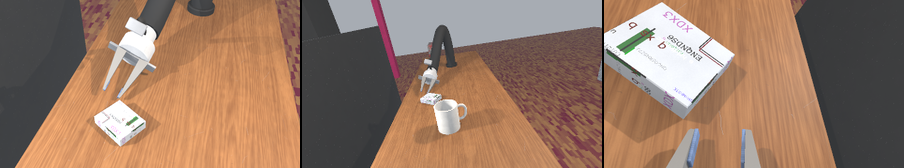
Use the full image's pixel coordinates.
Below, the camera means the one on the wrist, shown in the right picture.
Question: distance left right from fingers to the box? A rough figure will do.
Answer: Left by 2 inches.

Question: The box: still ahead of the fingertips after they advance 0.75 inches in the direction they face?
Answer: Yes.

